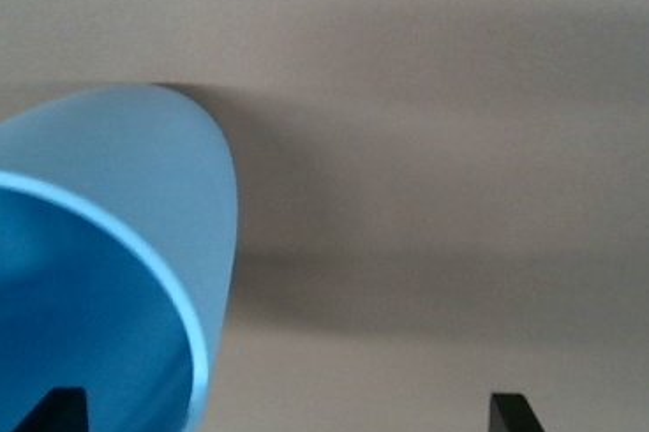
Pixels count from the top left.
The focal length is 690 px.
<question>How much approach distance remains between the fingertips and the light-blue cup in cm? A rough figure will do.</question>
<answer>Approximately 5 cm.</answer>
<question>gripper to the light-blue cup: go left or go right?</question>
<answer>Easy: left.</answer>
